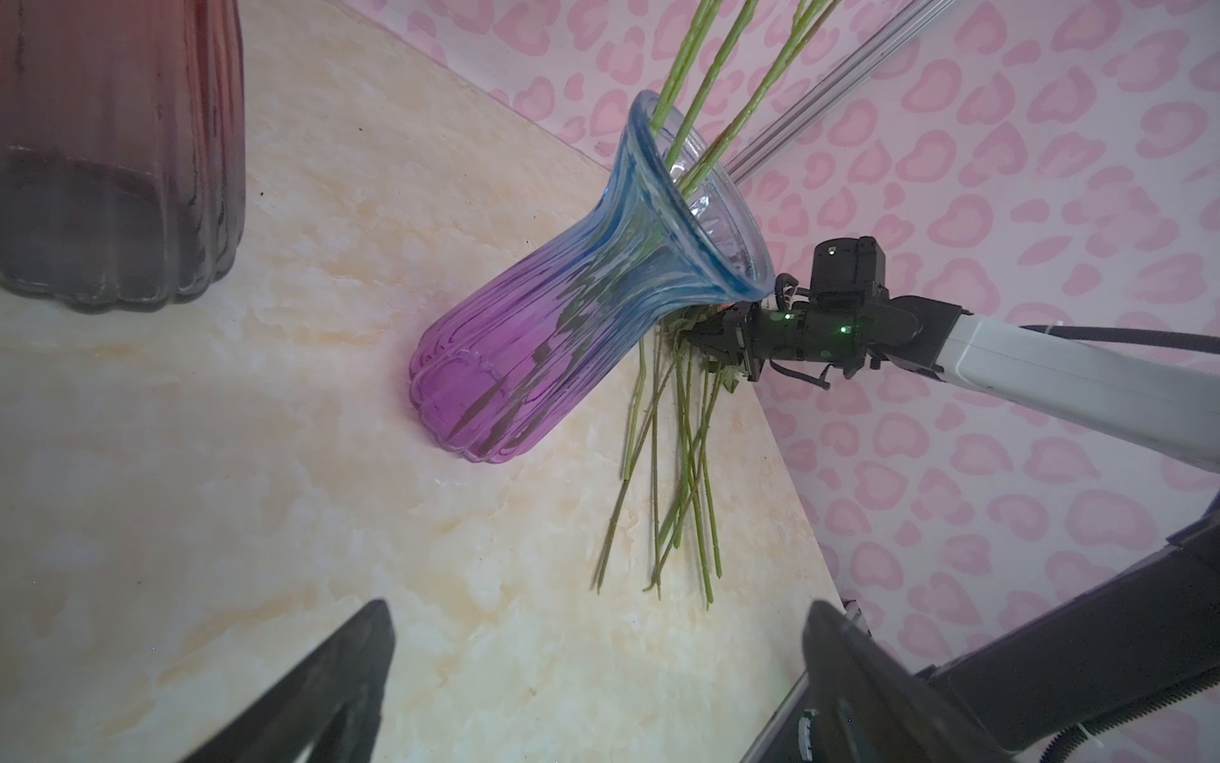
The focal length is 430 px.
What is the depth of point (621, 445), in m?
0.430
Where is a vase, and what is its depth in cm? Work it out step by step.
Pixel: (506, 364)
Edges: (409, 385), (728, 178)
Size in the image = sqrt((728 - 409)^2 + (385 - 178)^2) = 380 px
Actual size ≈ 22.4 cm
Distance from the camera = focal length * actual size / size in the image = 430 * 22.4 / 380 = 25.3 cm
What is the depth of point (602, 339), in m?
0.226
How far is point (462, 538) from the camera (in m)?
0.278
